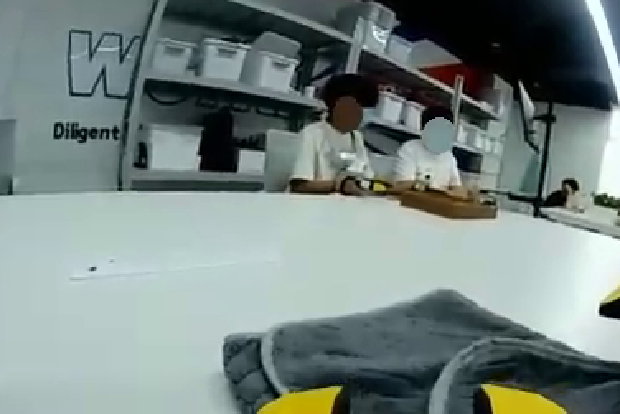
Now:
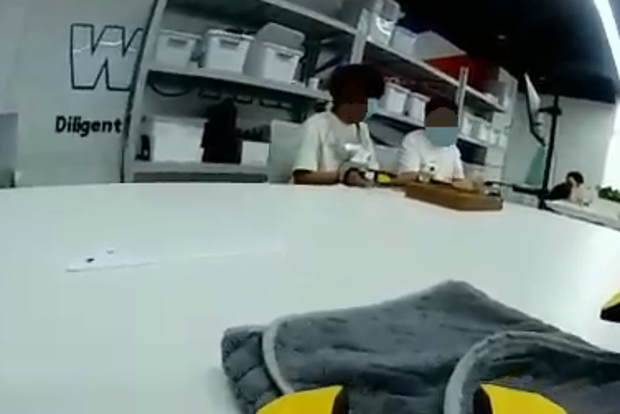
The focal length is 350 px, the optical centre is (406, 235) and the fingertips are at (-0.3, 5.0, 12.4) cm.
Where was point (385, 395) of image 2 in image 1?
[375, 396]
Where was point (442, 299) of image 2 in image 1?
[432, 307]
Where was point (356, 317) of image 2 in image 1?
[349, 324]
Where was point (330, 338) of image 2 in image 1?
[323, 344]
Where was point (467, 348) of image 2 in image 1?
[453, 354]
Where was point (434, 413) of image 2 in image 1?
[421, 413]
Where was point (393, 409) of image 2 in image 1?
[382, 410]
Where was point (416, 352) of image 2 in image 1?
[404, 357]
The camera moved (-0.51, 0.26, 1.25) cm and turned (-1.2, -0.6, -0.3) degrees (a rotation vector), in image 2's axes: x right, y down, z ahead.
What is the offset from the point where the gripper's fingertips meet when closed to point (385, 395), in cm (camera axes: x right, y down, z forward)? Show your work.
Match in image 1: (375, 396)
Lens distortion: too large to triangulate
Estimated depth ≈ 17.4 cm
Right of the camera ≈ -1.2 cm
Down from the camera ≈ 8.6 cm
Offset = (right, down, depth) − fingertips = (-1.2, 8.6, 17.4) − (-0.3, 5.0, 12.4) = (-0.9, 3.6, 5.0) cm
Between the fingers? no
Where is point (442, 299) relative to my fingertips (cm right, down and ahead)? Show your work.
Match in image 1: (432, 307)
Lens distortion: small
With the camera's turn undone = (432, 307) rotated by (1.2, 0.6, 0.3) degrees = (435, 300)
Disparity in x = 435 − 442 = -7 px, too small to triangulate
Estimated depth ≈ 30.4 cm
Right of the camera ≈ 3.2 cm
Down from the camera ≈ 5.7 cm
Offset = (right, down, depth) − fingertips = (3.2, 5.7, 30.4) − (-0.3, 5.0, 12.4) = (3.5, 0.7, 18.0) cm
Between the fingers? no
